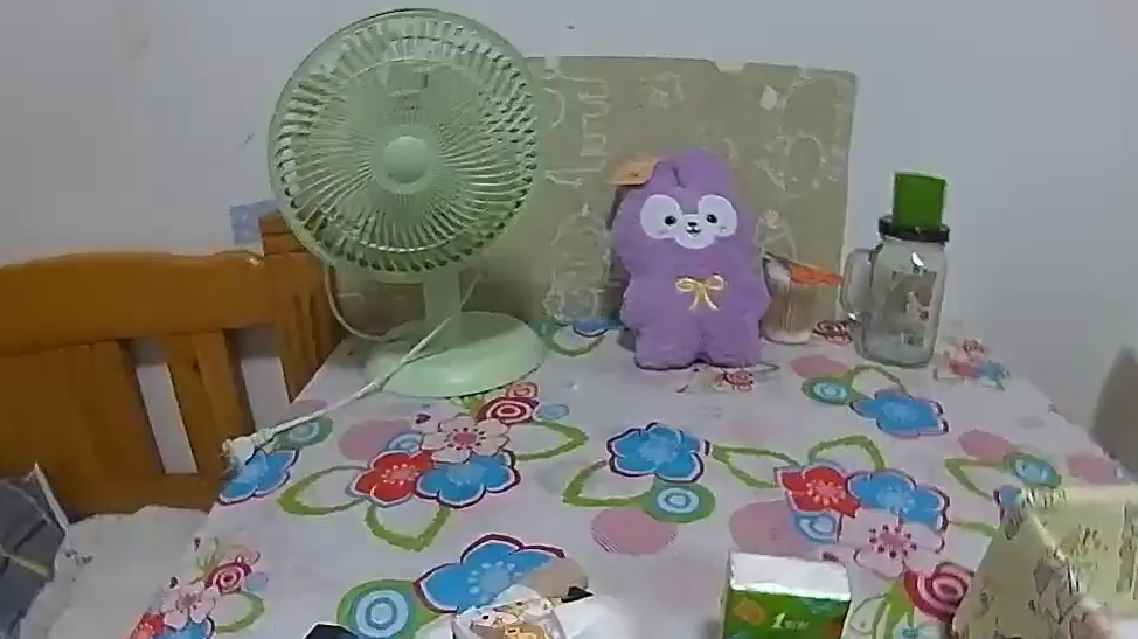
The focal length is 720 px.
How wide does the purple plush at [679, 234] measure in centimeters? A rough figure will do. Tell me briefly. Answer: Close to 13 cm.
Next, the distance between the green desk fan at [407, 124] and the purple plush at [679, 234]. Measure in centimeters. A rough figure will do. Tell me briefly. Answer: The distance is about 28 cm.
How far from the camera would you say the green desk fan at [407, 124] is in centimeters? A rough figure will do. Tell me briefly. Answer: The green desk fan at [407, 124] sits about 47 cm away.
